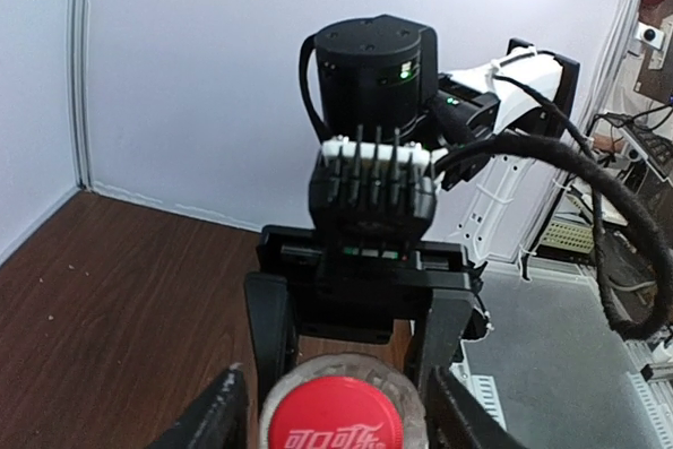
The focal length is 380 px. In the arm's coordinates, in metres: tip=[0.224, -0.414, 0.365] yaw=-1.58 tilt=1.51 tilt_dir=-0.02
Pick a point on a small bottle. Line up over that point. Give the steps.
Small bottle: pixel (343, 400)
Spot straight below the gripper: (336, 386)
Offset right in the picture ≈ -0.002 m
Offset up in the picture ≈ -0.015 m
Picture right, in the arm's axes = (cos(yaw), sin(yaw)) = (cos(-1.58), sin(-1.58)) = (-0.009, -1.000)
Picture up, in the arm's axes = (-sin(yaw), cos(yaw)) = (1.000, -0.009)
Move = offset right * picture right + offset up * picture up = -0.002 * (-0.009, -1.000) + (-0.015) * (1.000, -0.009) = (-0.015, 0.002) m
New position = tip + move = (0.224, -0.414) + (-0.015, 0.002) = (0.209, -0.412) m
Distance to move = sqrt((-0.015)^2 + 0.002^2) = 0.015 m
Lined up before the move (within 0.02 m)? 0.015 < 0.02, so yes
